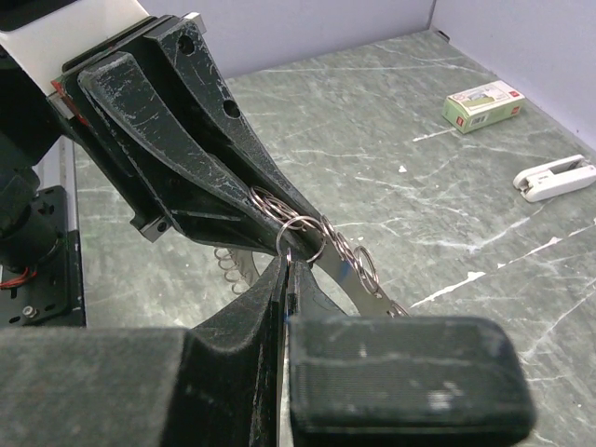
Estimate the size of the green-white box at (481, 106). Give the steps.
True size ≈ 12.0 cm
Endpoints: (446, 118), (520, 93)
Size in the image = sqrt((520 - 446)^2 + (118 - 93)^2) = 78 px
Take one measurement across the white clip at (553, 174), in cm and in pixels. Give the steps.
True size ≈ 4.3 cm
Endpoints: (550, 163), (559, 194)
Size in the image = sqrt((559 - 550)^2 + (194 - 163)^2) = 32 px
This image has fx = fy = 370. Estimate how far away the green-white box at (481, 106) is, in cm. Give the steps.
Depth = focal length * true size / size in the image = 370 * 12.0 / 78 = 56.9 cm
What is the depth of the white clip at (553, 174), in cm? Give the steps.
Depth = focal length * true size / size in the image = 370 * 4.3 / 32 = 49.7 cm
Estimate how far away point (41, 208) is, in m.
0.47
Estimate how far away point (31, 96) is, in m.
0.23
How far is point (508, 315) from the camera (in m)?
0.39
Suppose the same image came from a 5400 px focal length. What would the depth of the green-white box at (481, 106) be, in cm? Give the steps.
Depth = focal length * true size / size in the image = 5400 * 12.0 / 78 = 830.8 cm
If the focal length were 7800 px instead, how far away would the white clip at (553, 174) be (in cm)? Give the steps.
Depth = focal length * true size / size in the image = 7800 * 4.3 / 32 = 1048.1 cm
